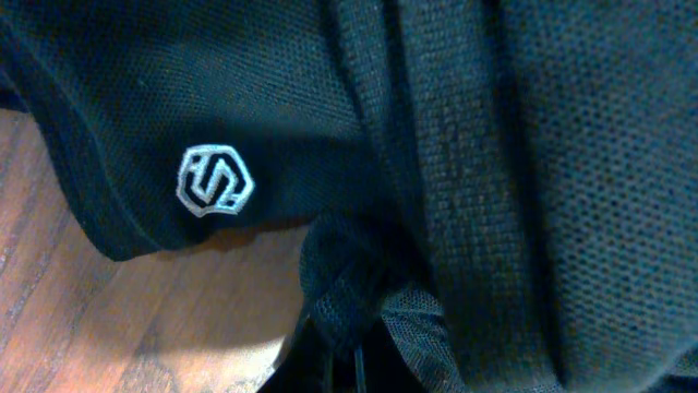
Find the distance between point (366, 246) and the camera. Tell me briefly.
=> Approximately 8.0 cm.
I'm wondering how far point (380, 205) is from point (296, 146). Answer in a sentence.
=> The distance is about 2.3 cm.
depth of point (145, 50)
Answer in a sentence.
=> That's 7.0 cm.
Let me know the depth of point (380, 205). Answer in a sentence.
=> It's about 8.1 cm away.
What is the depth value of point (359, 285)? Tell me briefly.
=> 7.6 cm.
Point (359, 285) from point (373, 204), distance? Answer in a sentence.
=> That's roughly 1.8 cm.
Quick one: depth of point (373, 204)? Tell me briefly.
=> Close to 8.1 cm.
Measure how far point (145, 50) and point (366, 246) are from each other. Tell me briefly.
=> Best guess: 6.1 cm.
